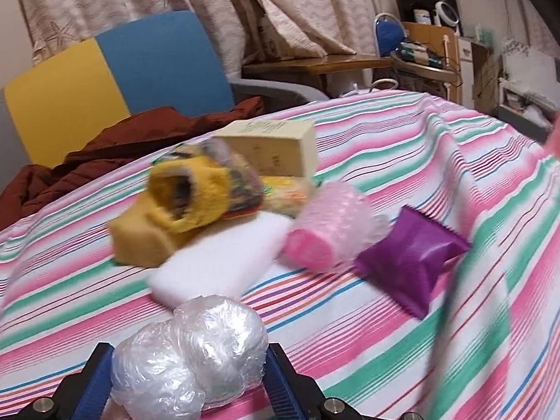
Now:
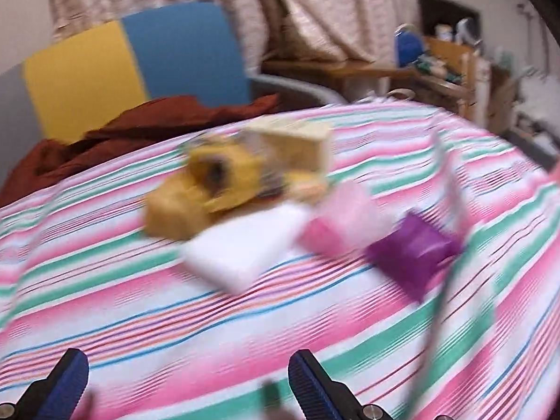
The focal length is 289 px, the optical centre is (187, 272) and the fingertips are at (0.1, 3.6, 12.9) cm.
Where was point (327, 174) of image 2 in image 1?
[311, 175]
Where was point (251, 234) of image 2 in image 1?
[226, 253]
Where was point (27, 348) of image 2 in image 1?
[6, 388]
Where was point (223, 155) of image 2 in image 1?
[188, 168]
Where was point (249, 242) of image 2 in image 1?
[224, 262]
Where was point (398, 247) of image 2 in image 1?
[395, 251]
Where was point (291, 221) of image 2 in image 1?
[271, 233]
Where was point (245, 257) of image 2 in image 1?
[219, 280]
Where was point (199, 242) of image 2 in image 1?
[168, 267]
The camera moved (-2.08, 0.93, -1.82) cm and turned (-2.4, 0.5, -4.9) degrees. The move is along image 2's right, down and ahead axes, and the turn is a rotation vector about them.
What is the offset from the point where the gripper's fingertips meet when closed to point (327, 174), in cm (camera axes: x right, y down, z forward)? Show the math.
Same point in image 1: (311, 175)
Lens distortion: too large to triangulate
Depth by eye ≈ 26.3 cm
Right of the camera ≈ 14.5 cm
Down from the camera ≈ -10.2 cm
From the fingertips = (right, down, depth) - fingertips = (14.5, -10.2, 26.3) - (0.1, 3.6, 12.9) = (14.4, -13.8, 13.4) cm
Is that point where the fingertips would close? no
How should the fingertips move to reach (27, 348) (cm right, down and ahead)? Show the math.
Same point in image 1: (6, 388)
Lens distortion: too large to triangulate
Depth by eye ≈ 19.4 cm
Right of the camera ≈ -12.4 cm
Down from the camera ≈ 5.9 cm
From the fingertips = (right, down, depth) - fingertips = (-12.4, 5.9, 19.4) - (0.1, 3.6, 12.9) = (-12.5, 2.3, 6.5) cm
Is that point where the fingertips would close? no
